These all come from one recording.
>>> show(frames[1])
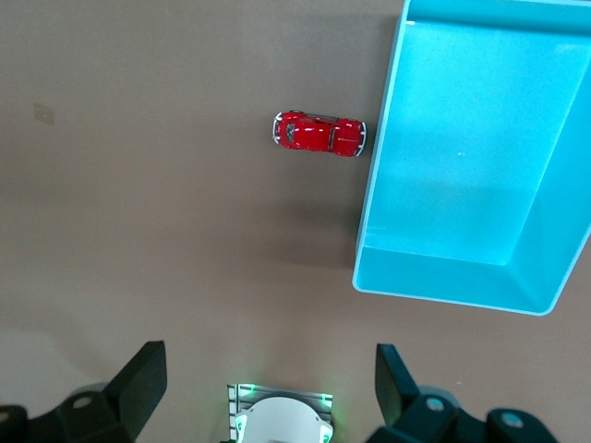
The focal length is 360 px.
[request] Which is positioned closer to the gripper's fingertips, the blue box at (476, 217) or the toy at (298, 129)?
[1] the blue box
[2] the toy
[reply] 2
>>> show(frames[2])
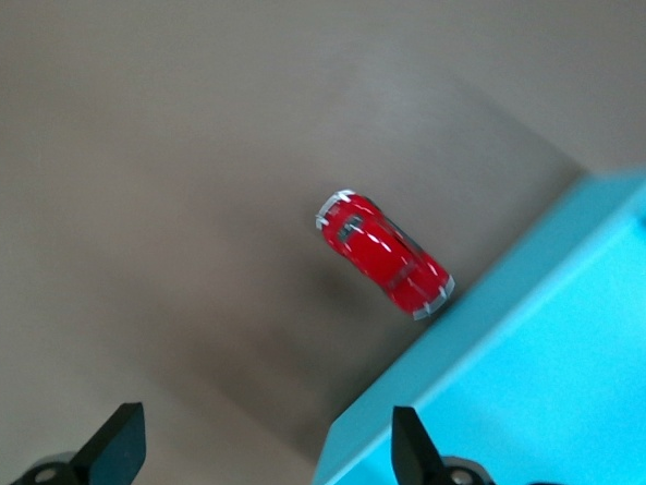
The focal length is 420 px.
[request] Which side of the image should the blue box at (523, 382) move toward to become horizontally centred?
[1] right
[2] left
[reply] 2
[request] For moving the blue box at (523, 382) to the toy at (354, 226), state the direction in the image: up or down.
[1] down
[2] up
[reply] 2
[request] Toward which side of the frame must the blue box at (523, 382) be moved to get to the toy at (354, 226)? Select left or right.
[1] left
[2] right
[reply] 1
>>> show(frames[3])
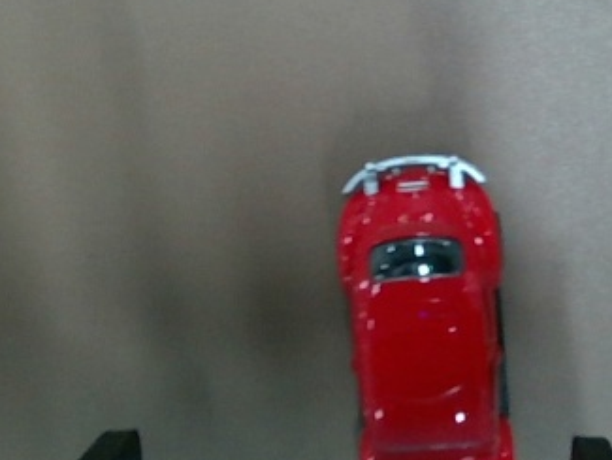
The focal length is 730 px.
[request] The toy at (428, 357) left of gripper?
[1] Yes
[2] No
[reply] 2
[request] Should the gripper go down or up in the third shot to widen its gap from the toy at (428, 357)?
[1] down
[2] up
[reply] 1
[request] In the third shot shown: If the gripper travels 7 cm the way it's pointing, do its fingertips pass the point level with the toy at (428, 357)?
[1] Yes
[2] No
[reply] 1
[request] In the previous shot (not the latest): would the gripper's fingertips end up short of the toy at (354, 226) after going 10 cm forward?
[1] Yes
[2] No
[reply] 1
